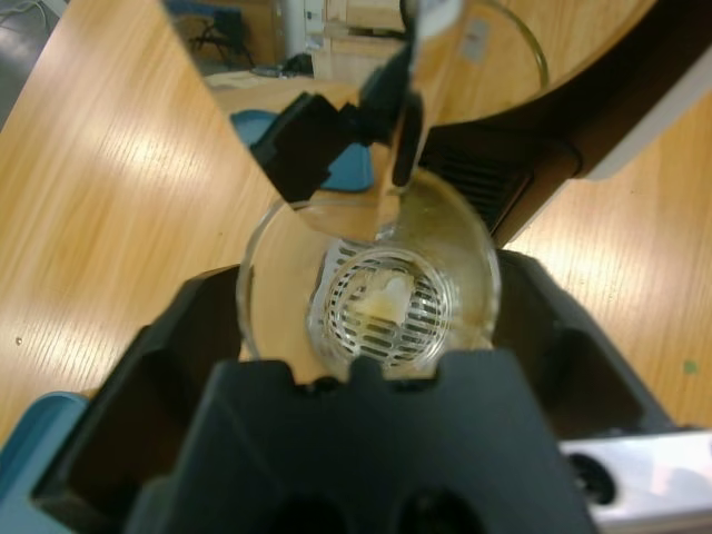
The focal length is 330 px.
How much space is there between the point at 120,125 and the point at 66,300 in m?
0.137

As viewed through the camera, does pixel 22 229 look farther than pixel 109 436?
Yes

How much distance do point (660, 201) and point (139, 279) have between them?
1.068 feet

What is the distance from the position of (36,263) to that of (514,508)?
0.331m

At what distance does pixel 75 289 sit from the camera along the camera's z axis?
0.230 m

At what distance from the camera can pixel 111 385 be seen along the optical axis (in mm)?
66

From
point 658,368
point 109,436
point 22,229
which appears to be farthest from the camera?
point 22,229

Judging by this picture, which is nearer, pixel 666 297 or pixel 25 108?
pixel 666 297

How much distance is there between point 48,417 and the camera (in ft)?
0.699

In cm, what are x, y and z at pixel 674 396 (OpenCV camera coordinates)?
(16.1, 5.6, 16.8)

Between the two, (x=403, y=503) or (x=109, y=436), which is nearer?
(x=403, y=503)

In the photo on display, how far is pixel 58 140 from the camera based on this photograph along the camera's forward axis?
25.5 cm

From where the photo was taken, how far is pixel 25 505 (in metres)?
0.208

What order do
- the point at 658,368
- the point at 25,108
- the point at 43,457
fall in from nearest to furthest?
the point at 658,368
the point at 43,457
the point at 25,108

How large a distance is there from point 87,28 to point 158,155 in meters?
0.160

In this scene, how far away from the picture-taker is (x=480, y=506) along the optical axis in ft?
0.129

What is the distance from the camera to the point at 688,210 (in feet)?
0.594

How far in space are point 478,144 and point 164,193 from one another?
0.762ft

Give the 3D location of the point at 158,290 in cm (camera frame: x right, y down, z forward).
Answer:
(-13.7, 0.1, 22.1)

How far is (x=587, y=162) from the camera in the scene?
0.241ft

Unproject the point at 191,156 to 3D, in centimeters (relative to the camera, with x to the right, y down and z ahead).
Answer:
(-12.2, -9.4, 23.4)

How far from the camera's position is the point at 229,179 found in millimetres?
227

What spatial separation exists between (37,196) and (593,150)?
1.158 ft
